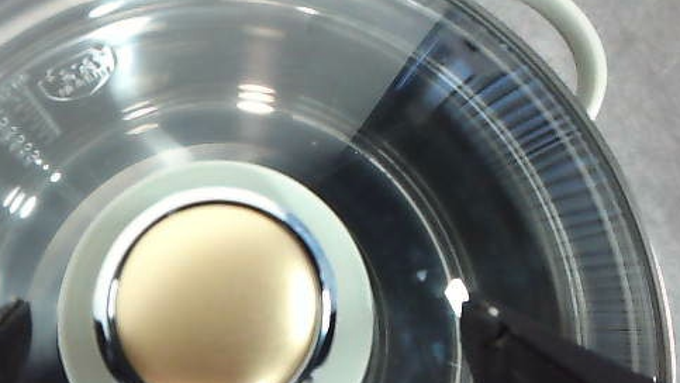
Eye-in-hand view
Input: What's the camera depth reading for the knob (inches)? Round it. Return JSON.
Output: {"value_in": 5}
